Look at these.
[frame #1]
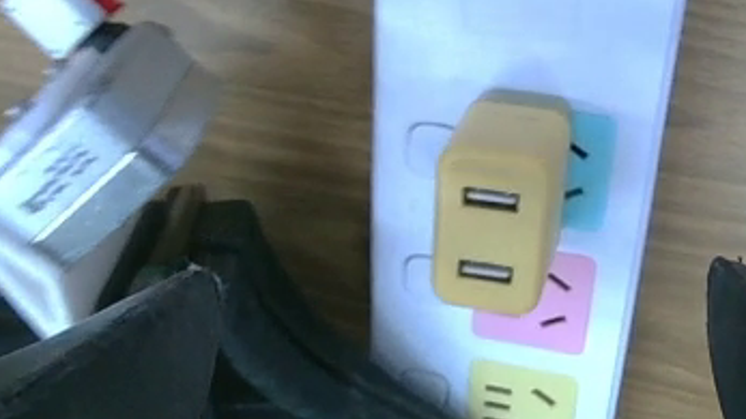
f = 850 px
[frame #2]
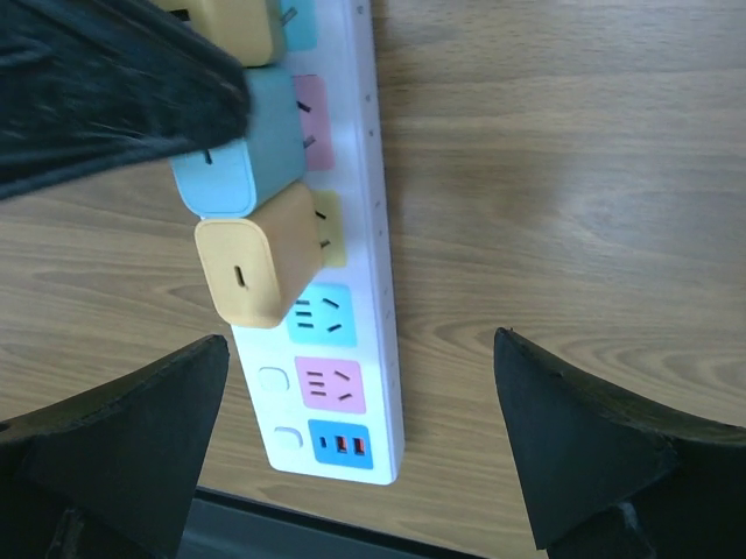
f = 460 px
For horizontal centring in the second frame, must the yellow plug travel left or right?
right

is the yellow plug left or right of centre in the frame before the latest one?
right

